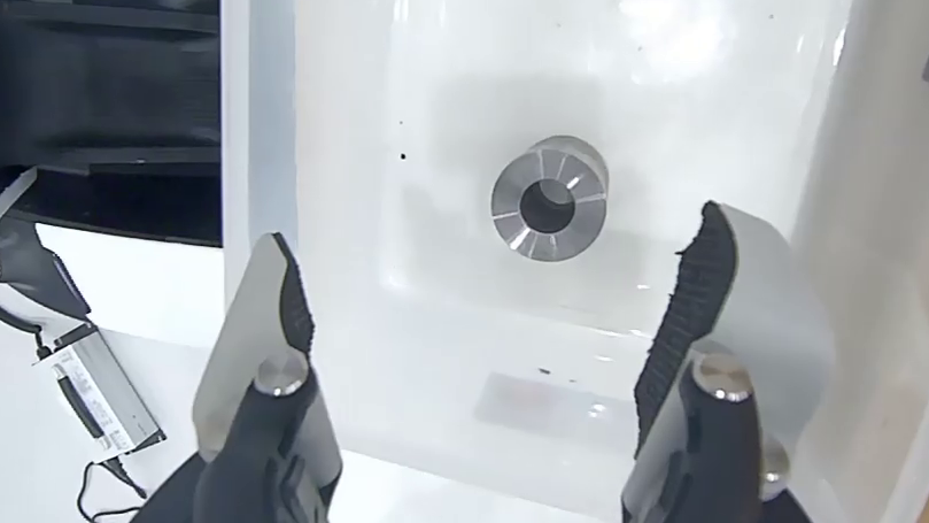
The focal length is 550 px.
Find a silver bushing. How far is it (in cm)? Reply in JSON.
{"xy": [548, 212], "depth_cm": 17.9}
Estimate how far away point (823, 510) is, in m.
0.15
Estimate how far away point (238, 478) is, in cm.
7.3
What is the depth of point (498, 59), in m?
0.22
